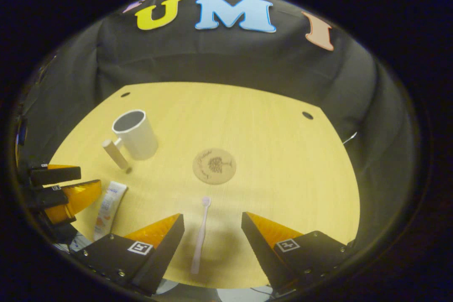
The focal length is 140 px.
Input: In the real world, how wide is the coaster located at (214, 164)? Round it.
Output: The span of the coaster located at (214, 164) from edge to edge is 0.10m.
Input: What's the distance to the toothbrush located at (205, 201) from the camera position? Round it.
Output: The toothbrush located at (205, 201) lies at roughly 0.25m from the camera.
Input: What's the distance to the coaster located at (214, 164) from the camera position? Round it.
Output: The depth of the coaster located at (214, 164) is 0.31m.
